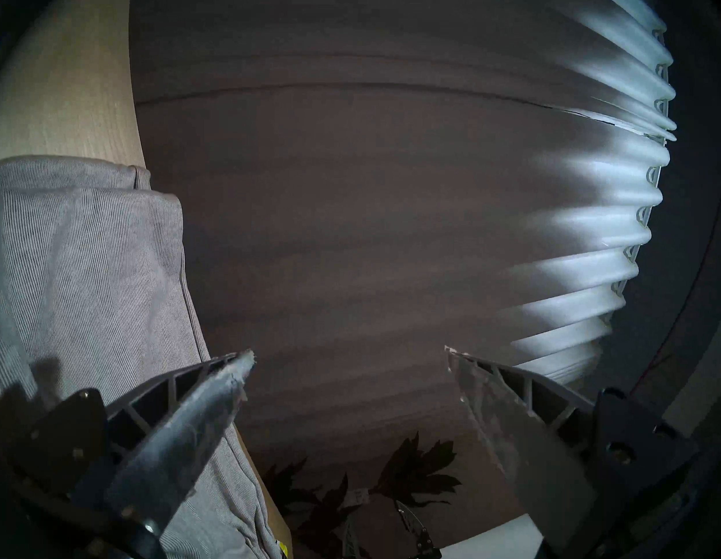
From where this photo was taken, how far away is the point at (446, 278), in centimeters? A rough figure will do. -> around 105 centimeters
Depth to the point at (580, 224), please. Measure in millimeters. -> around 1146 millimeters
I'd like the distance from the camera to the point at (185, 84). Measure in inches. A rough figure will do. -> around 22 inches
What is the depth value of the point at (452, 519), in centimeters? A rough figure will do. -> around 124 centimeters
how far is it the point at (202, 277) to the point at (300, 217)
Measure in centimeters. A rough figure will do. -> around 35 centimeters
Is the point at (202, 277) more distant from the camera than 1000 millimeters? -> no
